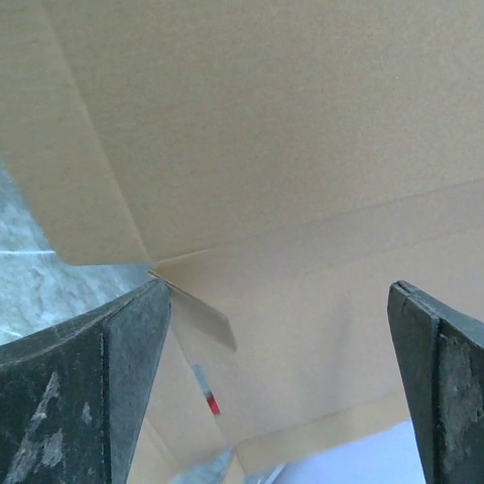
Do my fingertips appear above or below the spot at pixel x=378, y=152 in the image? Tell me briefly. In the image, the fingertips are below the spot at pixel x=378, y=152.
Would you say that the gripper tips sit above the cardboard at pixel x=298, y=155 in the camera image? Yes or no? No.
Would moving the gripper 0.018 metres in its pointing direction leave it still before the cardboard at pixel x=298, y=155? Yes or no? Yes.
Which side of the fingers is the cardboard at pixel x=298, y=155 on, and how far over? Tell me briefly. 0.005 metres right, more or less.
